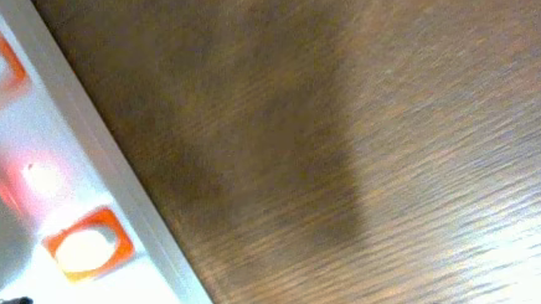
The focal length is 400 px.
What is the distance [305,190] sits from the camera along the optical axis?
0.389 ft

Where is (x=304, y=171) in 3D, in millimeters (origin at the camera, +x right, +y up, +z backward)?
(9, -6, -118)

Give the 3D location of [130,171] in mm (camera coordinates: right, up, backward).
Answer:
(-43, -6, -119)

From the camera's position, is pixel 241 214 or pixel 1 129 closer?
pixel 1 129

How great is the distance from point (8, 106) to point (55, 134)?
14 mm

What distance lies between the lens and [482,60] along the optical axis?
106 millimetres

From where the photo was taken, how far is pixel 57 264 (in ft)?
0.337

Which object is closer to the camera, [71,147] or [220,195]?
[71,147]

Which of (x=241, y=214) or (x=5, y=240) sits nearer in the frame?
(x=5, y=240)

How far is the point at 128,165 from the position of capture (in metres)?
0.119

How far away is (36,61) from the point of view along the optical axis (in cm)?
10.2

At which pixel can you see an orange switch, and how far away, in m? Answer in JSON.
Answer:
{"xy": [86, 247], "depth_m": 0.102}

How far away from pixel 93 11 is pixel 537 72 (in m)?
0.119

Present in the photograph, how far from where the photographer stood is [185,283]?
11.7 cm

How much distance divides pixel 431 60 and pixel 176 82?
0.069 metres

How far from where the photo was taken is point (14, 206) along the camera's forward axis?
3.65 inches

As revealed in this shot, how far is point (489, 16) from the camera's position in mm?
104

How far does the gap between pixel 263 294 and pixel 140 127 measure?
0.215 ft
